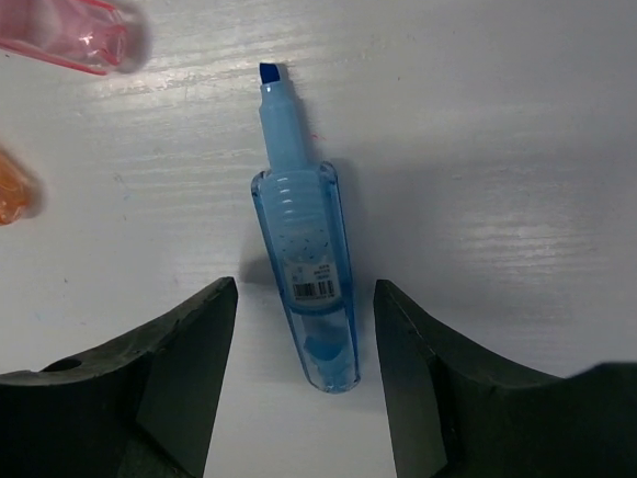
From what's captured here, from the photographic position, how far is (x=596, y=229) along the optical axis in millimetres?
130

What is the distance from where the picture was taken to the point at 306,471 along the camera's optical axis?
0.187 meters

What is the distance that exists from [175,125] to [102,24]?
3.4cm

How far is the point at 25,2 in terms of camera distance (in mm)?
120

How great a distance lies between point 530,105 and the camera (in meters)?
0.120

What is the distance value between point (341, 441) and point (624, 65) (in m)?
0.162

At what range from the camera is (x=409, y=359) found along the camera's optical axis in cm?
9.2

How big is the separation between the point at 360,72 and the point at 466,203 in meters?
0.051

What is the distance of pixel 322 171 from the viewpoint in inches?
4.98

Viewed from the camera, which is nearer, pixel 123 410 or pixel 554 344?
pixel 123 410

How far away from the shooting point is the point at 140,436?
7.5cm

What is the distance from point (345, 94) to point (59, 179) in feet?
0.344

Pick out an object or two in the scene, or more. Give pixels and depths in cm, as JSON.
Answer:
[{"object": "blue highlighter", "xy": [305, 271], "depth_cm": 13.4}, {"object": "pink highlighter", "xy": [47, 24], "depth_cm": 12.2}]

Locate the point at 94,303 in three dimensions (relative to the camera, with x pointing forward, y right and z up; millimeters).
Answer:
(169, -88, -25)

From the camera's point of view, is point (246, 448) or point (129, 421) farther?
point (246, 448)

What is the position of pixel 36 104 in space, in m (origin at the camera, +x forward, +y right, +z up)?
(0.142, -0.094, 0.045)

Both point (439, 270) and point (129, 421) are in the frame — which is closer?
point (129, 421)

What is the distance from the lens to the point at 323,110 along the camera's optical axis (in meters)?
0.129
